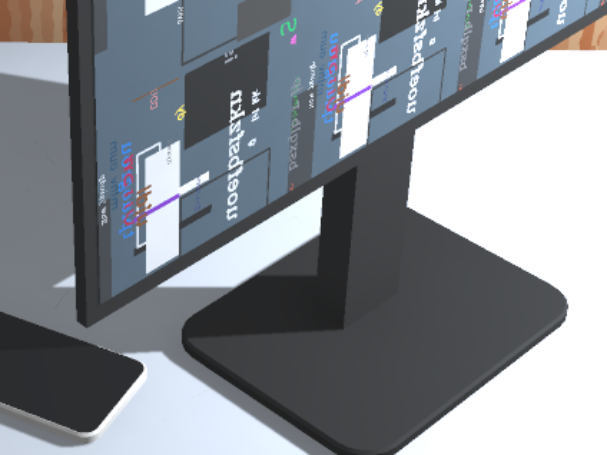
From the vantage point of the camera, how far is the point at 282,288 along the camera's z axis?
111.2 centimetres

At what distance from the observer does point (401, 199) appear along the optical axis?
1.064 m

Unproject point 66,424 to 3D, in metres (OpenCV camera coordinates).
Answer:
(-0.142, 0.118, 0.998)

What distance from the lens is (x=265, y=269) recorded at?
1.127m

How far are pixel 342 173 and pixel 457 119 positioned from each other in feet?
1.143

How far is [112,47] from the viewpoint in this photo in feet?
2.530

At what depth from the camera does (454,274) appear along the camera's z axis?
1.134 meters

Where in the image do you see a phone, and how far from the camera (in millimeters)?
(15, 367), 1036 millimeters

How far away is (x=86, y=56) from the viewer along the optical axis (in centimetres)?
76.1

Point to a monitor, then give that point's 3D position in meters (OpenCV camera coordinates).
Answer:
[319, 66], at (0.009, -0.088, 0.909)

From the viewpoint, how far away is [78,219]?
0.816m

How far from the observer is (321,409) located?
3.344ft

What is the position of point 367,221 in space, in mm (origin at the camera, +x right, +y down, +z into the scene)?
(39, -4, 1043)
